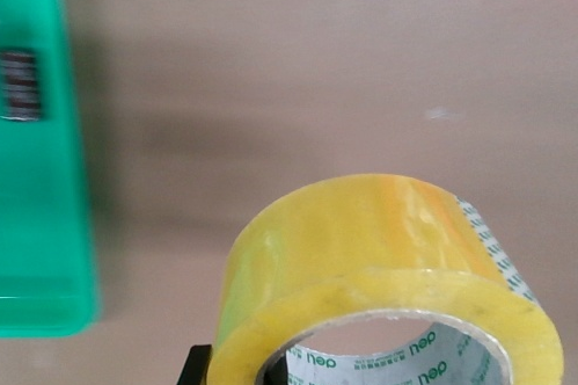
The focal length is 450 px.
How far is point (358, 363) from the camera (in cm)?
19.6
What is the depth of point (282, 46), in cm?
35.1
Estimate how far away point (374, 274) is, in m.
0.113
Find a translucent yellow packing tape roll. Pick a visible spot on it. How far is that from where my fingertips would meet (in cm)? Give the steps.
Where the fingertips would meet: pixel (238, 370), depth ≈ 16.4 cm
Translucent yellow packing tape roll: pixel (359, 247), depth ≈ 12.1 cm
Forward = object depth − fingertip depth = 12.1 − 16.4 = -4.3 cm
Right of the fingertips ≈ 3.5 cm
Down from the fingertips ≈ -5.0 cm
Distance = √(forward² + right² + down²) = √((-4.3)² + 3.5² + (-5.0)²) = 7.5 cm
